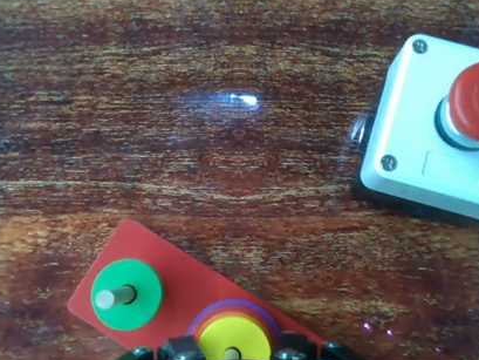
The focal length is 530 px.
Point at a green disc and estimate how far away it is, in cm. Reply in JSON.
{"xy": [128, 272], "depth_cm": 25.6}
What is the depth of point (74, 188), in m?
0.304
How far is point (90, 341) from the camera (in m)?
0.290
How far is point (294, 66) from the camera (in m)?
0.312
